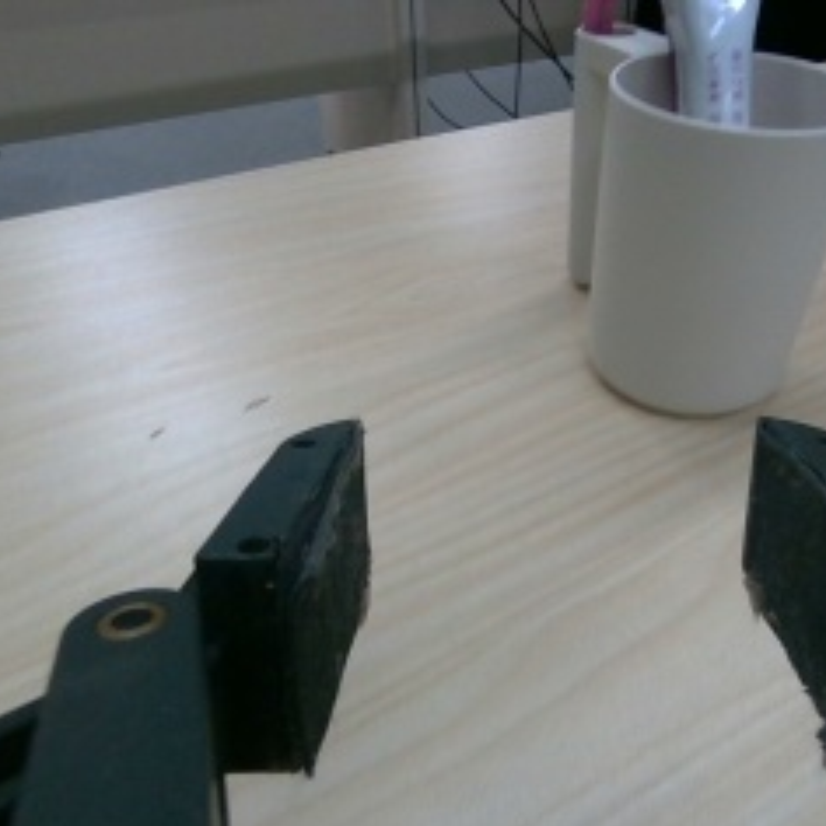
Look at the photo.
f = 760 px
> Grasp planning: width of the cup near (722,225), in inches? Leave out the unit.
2.7
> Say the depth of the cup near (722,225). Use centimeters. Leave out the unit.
20.5
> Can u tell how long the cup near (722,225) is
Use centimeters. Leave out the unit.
11.6
